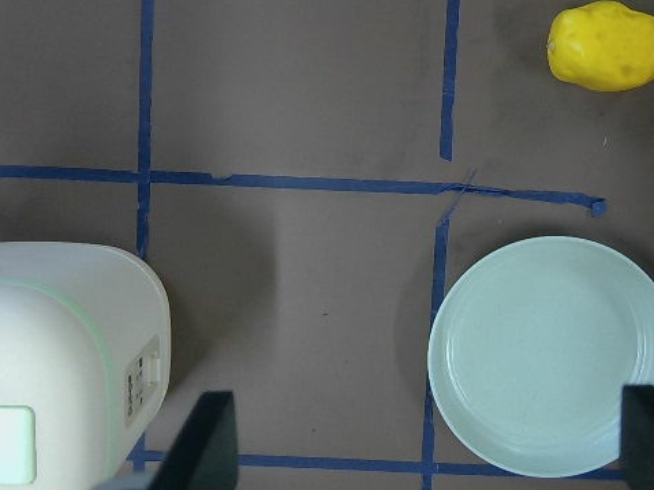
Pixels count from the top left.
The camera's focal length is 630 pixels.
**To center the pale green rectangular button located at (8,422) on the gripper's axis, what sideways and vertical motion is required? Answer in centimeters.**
You'd move 21.2 centimeters left and 9.3 centimeters down.

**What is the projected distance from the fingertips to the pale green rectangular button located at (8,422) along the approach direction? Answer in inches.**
Something like 6.8 inches.

